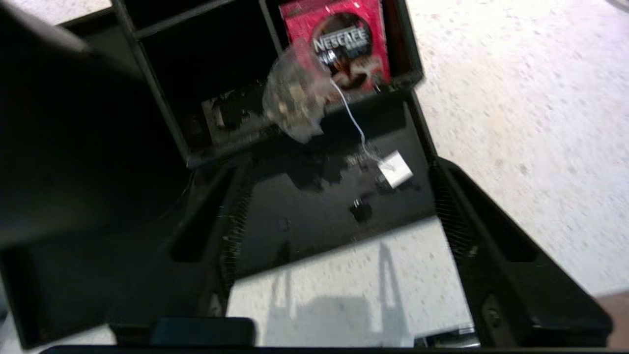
Is the width of the white tag located at <396, 171> above 1.8 in? Reply YES or NO.
NO
